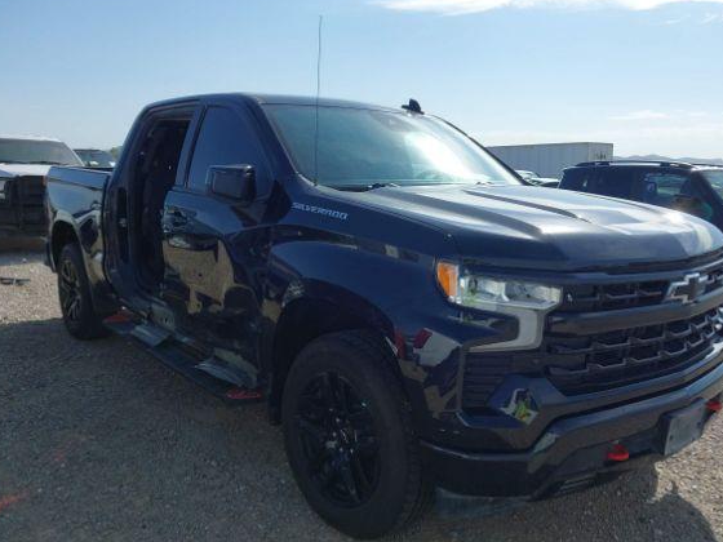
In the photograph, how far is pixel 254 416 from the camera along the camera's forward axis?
427cm

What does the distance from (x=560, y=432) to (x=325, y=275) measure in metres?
1.12

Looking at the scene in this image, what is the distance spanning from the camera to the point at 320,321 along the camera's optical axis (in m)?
3.10

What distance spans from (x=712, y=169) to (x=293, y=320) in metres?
7.03

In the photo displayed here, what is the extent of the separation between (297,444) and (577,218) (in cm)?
159

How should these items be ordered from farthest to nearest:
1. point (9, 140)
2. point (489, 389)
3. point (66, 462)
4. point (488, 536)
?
1. point (9, 140)
2. point (66, 462)
3. point (488, 536)
4. point (489, 389)

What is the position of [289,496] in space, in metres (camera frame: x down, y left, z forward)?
(1.11, 0.35, 3.32)

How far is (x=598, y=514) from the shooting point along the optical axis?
3146 millimetres

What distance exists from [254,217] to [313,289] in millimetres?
649

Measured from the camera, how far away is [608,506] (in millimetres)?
3209

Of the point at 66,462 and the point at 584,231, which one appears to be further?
the point at 66,462

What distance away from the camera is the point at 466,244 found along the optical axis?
241cm

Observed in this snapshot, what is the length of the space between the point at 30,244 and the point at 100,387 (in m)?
8.78

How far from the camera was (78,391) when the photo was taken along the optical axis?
4706mm

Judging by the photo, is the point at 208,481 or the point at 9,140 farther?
the point at 9,140

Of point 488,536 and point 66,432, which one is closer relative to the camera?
point 488,536

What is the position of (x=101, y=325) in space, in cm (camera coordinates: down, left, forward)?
(47, 221, 579)

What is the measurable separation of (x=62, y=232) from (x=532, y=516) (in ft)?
15.9

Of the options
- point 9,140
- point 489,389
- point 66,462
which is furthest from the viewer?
point 9,140

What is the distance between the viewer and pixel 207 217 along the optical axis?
3.73 m

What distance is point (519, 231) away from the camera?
2520mm

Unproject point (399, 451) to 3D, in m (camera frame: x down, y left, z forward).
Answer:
(0.68, -0.14, 2.55)

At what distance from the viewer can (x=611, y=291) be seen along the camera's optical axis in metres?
2.48
